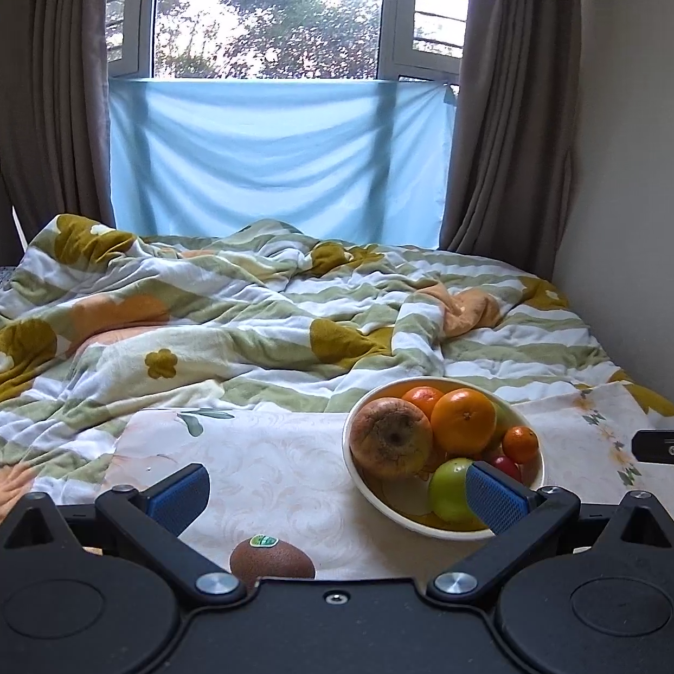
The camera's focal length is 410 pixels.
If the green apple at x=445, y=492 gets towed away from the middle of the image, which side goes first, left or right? Right.
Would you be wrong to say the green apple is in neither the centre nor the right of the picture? Yes.
